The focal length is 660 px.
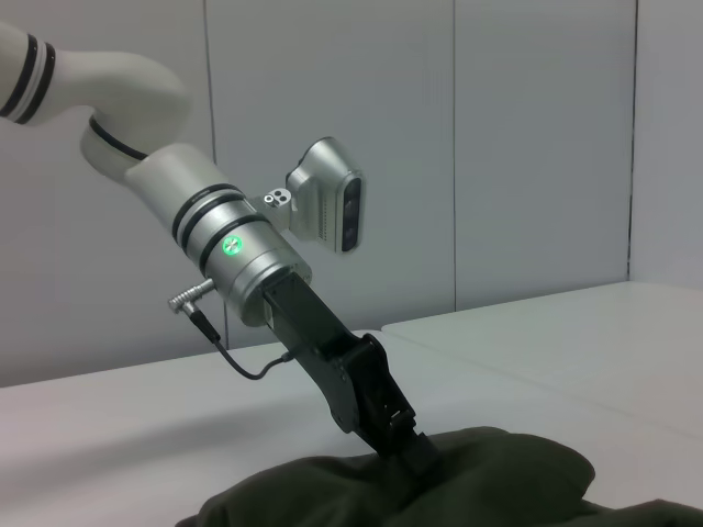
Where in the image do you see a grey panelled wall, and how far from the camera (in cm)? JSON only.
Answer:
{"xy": [527, 142], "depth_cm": 113.8}

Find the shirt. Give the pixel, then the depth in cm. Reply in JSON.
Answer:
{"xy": [494, 482], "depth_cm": 38.4}

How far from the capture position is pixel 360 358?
1.374ft

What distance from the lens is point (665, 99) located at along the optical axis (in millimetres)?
1171

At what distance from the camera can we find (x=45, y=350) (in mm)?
822

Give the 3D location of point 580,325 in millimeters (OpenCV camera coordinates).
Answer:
(317, 85, 951)

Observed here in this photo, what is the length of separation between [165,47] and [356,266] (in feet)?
1.333

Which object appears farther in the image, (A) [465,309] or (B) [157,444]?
(A) [465,309]

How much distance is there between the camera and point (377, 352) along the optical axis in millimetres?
424

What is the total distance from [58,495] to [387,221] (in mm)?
652

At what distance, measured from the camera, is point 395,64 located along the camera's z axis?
39.51 inches

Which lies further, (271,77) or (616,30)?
(616,30)

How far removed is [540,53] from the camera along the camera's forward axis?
112.3 centimetres

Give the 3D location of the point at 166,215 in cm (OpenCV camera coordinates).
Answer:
(-14.0, -3.7, 49.0)

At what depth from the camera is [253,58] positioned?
2.963 feet

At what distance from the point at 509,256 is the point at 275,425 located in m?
0.664

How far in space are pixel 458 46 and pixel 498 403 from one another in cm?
62.3

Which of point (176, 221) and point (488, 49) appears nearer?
point (176, 221)

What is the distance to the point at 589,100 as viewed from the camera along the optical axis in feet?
3.887
